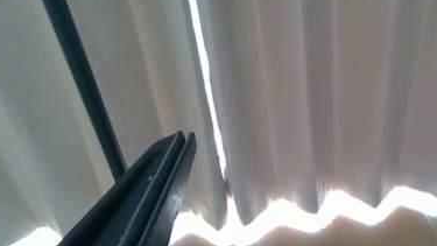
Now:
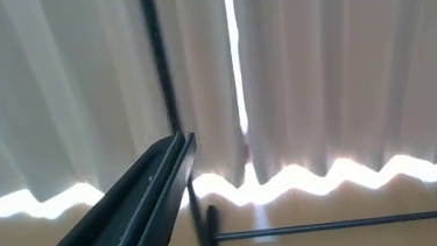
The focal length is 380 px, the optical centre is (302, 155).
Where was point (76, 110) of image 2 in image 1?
[25, 150]
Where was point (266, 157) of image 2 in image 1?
[249, 193]
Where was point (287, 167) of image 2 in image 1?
[273, 202]
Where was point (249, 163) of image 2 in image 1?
[231, 200]
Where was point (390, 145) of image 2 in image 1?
[389, 175]
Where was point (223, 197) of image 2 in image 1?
[202, 239]
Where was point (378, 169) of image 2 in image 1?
[375, 204]
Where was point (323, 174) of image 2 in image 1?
[314, 210]
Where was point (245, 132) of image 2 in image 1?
[223, 166]
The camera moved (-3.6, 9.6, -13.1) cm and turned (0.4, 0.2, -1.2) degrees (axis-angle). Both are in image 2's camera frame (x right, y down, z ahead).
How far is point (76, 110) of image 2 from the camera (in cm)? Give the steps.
Match in image 1: (25, 150)
Lens distortion: small
Without the rotation = (25, 150) rotated by (-0.4, -0.2, 1.2) degrees = (23, 147)
Disparity in x = 23 - 76 = -53 px
Pixels from centre = 23 - 302 = -279 px
Depth = (focal length × move right - pixels from centre × move ahead) / disparity = (380 × (-3.6) - (-279) × (-13.1)) / (-53) = (-1368 - 3654.9) / (-53) = -5022.9 / (-53) = 94.8 cm
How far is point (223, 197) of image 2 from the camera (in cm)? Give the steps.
Match in image 1: (202, 239)
Lens distortion: small
Without the rotation = (202, 239) rotated by (-0.4, -0.2, 1.2) degrees = (199, 240)
Disparity in y = 240 - 197 = 43 px
Pixels from centre = 240 - 155 = 85 px
Depth = (focal length × move down - pixels from centre × move ahead) / disparity = (380 × 9.6 - 85 × (-13.1)) / 43 = (3648 - (-1113.5)) / 43 = 4761.5 / 43 = 110.7 cm
